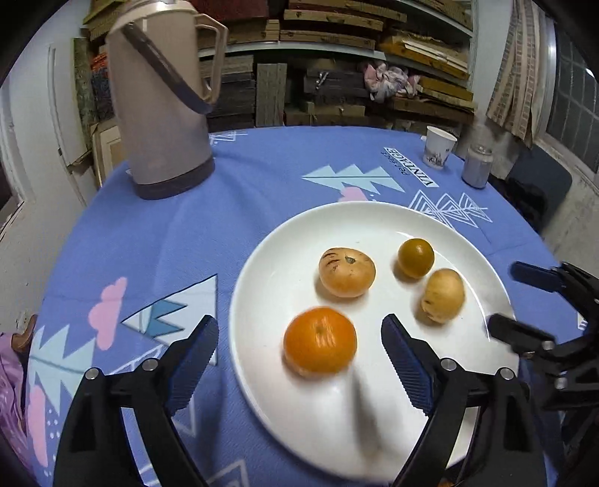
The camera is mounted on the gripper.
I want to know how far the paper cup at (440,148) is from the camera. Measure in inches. 15.3 inches
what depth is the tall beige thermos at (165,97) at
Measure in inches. 8.4 inches
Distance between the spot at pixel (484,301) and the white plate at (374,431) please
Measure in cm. 16.8 centimetres
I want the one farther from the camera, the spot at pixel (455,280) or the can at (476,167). the can at (476,167)
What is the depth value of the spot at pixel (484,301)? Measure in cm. 17.8 centimetres
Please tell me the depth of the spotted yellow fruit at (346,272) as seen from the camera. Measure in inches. 6.8 inches
